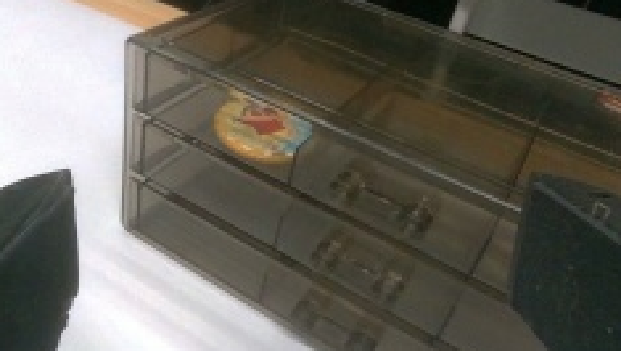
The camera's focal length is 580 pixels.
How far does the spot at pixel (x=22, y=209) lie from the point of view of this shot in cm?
7.5 cm.
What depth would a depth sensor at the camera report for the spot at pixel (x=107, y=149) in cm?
32.8 cm.
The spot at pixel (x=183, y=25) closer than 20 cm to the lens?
No.
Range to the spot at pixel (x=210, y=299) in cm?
25.8 cm.
